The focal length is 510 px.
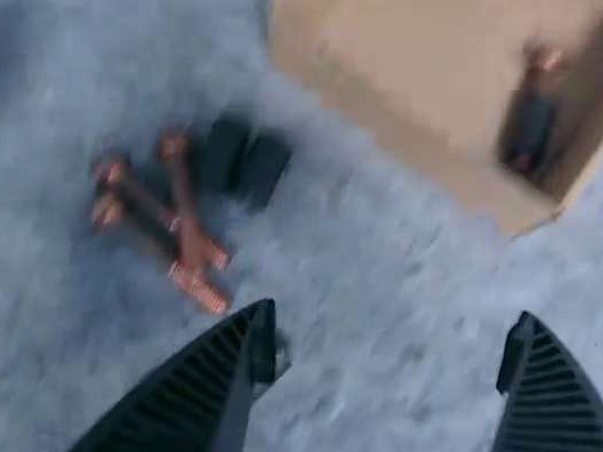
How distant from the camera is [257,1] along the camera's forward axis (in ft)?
0.906

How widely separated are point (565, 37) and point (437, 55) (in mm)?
75

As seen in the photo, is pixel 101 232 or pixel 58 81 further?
pixel 58 81

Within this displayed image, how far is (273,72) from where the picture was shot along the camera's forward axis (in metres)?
0.264

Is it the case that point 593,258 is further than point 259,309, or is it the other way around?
point 593,258

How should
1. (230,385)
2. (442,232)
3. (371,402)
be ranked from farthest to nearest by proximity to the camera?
(442,232) → (371,402) → (230,385)

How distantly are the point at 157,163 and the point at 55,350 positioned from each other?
9.2cm

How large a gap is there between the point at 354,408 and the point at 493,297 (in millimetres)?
82

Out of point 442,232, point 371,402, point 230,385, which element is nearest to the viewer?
point 230,385

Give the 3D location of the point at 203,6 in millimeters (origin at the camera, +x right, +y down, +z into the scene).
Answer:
(-52, -116, 273)

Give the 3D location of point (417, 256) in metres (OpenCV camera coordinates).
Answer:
(0.054, 0.014, 0.240)

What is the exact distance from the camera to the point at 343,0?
0.272m

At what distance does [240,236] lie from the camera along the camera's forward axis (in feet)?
0.781

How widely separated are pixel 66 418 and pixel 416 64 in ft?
0.761

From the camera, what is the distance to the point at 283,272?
0.234 meters

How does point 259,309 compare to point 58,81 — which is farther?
point 58,81

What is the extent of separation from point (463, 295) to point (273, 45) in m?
0.147

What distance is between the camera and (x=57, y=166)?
24.2cm

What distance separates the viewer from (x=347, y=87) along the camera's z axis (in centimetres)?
22.4

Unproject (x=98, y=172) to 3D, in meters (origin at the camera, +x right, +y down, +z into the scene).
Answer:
(-0.091, -0.024, 0.235)

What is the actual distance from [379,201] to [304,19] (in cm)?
9.6

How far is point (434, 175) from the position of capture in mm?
237

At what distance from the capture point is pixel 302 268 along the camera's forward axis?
235mm
